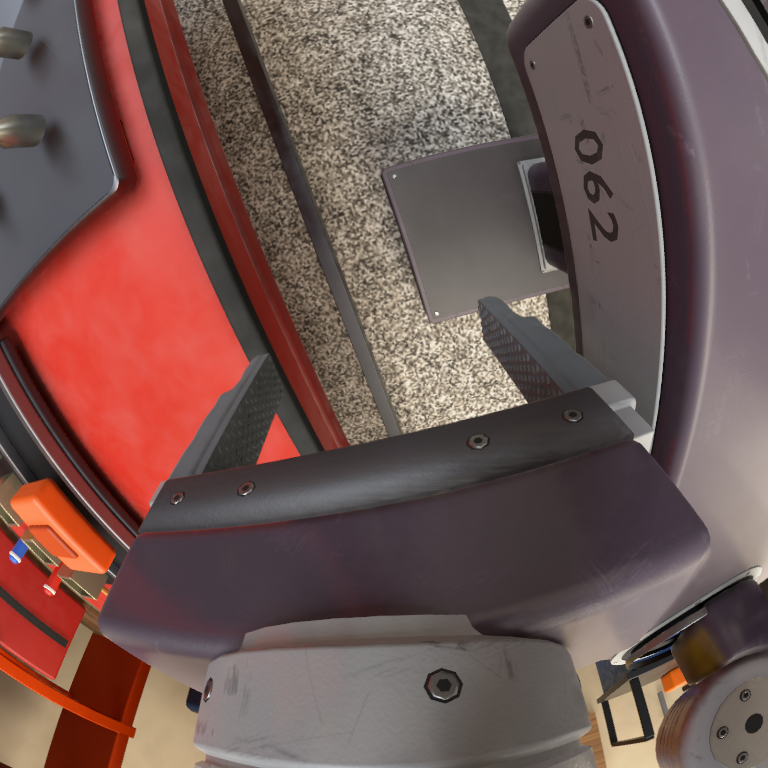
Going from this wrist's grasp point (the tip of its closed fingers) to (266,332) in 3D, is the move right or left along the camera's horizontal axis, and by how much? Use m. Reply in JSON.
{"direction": "left", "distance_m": 0.079}

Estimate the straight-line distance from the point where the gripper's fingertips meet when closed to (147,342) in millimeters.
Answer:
182

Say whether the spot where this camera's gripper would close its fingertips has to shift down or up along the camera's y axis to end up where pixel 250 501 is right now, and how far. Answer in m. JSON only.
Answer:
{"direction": "down", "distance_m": 0.044}

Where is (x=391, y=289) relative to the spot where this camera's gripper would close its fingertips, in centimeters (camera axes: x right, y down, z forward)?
(2.7, -26.8, 88.6)

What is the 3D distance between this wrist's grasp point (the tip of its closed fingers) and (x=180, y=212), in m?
0.155

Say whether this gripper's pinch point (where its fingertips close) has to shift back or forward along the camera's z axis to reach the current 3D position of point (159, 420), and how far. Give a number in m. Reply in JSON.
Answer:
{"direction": "forward", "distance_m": 0.083}

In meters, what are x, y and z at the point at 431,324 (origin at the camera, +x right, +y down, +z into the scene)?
(0.151, -0.189, 1.124)

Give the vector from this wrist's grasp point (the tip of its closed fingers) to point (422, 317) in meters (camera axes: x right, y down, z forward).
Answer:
(0.125, -0.189, 0.929)

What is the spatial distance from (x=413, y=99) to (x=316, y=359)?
0.877 metres

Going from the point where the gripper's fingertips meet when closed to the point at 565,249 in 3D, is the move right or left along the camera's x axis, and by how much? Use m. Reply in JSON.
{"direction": "right", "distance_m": 0.074}

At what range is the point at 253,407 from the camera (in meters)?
0.151

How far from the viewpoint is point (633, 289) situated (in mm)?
80

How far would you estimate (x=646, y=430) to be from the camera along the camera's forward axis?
0.069m

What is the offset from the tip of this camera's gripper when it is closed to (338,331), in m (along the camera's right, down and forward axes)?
(-0.142, -0.149, 0.957)

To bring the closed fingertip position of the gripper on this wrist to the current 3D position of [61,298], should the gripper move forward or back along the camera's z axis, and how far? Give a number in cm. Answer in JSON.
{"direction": "forward", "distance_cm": 2.6}

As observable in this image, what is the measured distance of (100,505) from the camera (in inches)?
11.27

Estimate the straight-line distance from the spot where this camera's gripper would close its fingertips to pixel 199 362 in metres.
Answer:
0.142

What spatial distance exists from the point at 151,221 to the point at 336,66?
37.67 inches

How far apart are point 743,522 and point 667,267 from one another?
13.9 centimetres

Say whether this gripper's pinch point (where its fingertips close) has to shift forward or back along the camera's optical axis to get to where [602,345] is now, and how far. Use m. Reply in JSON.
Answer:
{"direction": "back", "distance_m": 0.074}
